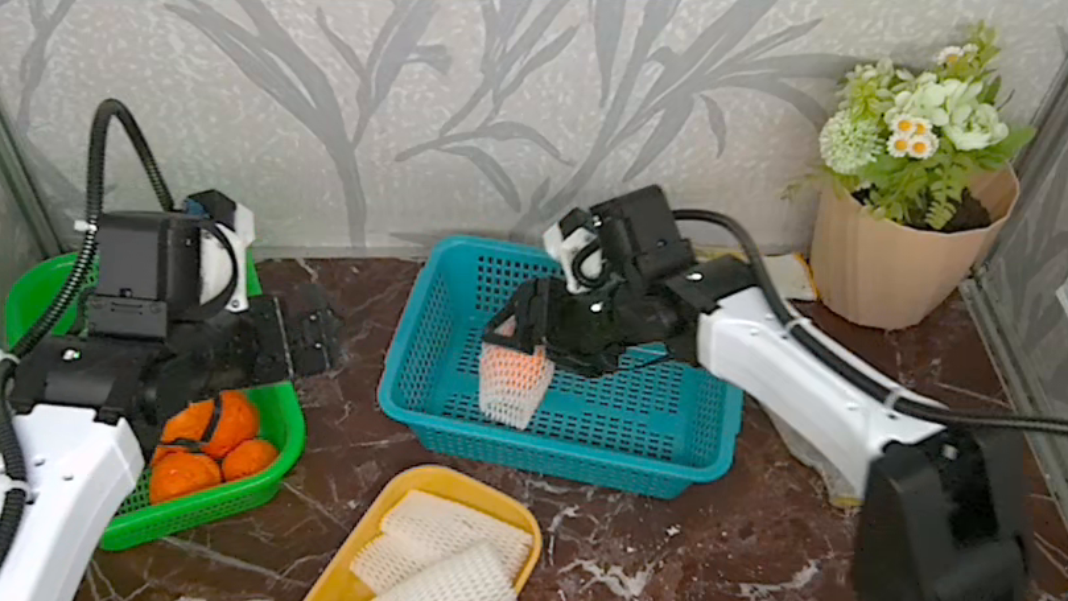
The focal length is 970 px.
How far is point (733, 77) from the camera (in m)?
1.086
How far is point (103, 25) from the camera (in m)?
1.021
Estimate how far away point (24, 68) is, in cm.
105.7
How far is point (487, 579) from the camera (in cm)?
84.0
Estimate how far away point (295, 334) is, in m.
0.699
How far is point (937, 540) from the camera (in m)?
0.559
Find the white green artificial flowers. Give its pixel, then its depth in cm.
(923, 143), 88.4 cm
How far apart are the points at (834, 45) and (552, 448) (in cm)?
54.4
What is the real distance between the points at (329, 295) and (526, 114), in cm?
32.2
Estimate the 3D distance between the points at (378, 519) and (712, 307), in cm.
40.2
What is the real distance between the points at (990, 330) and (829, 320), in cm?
20.8
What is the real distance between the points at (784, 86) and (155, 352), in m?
0.807
